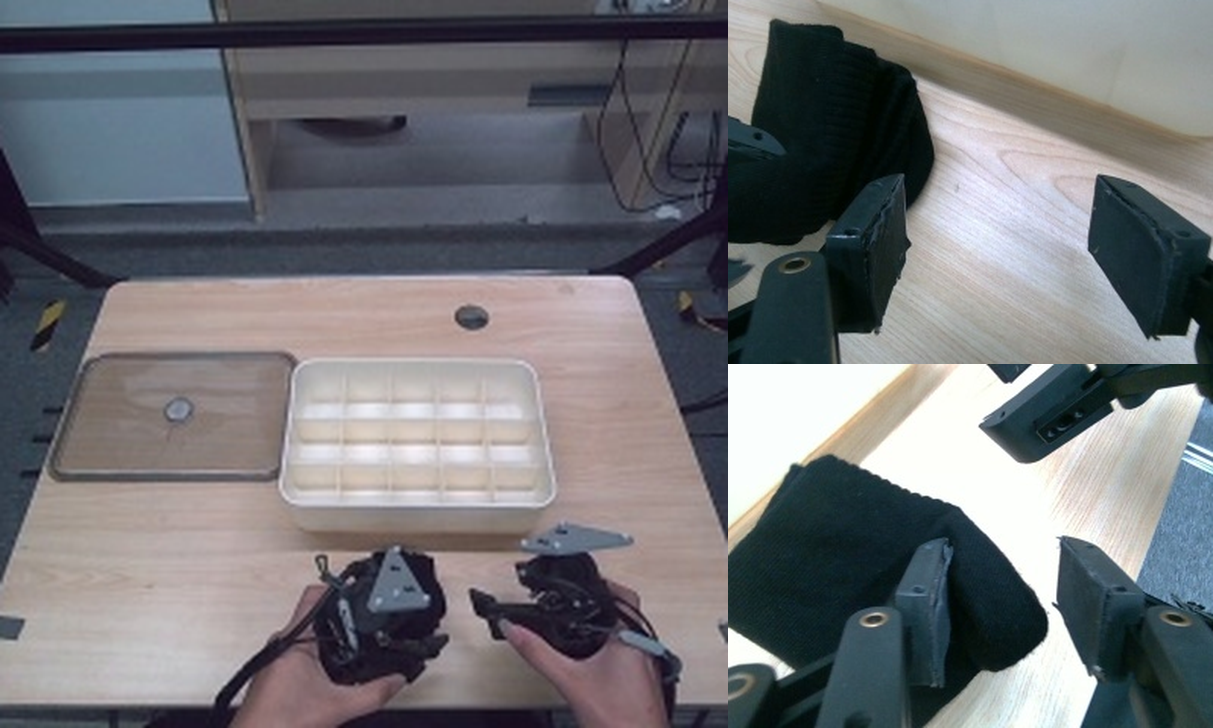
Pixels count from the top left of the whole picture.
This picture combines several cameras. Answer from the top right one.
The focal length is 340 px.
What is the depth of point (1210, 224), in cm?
13.4
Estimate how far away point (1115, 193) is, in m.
0.089
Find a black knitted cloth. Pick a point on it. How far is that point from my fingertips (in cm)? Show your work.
Where the fingertips would meet: pixel (995, 202), depth ≈ 11.2 cm
Black knitted cloth: pixel (826, 145), depth ≈ 12.8 cm
Ahead = object depth - fingertip depth = 12.8 - 11.2 = 1.6 cm
Right of the fingertips ≈ -6.3 cm
Down from the fingertips ≈ -2.0 cm
Total distance = √(ahead² + right² + down²) = √(1.6² + (-6.3)² + (-2.0)²) = 6.8 cm
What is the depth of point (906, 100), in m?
0.154
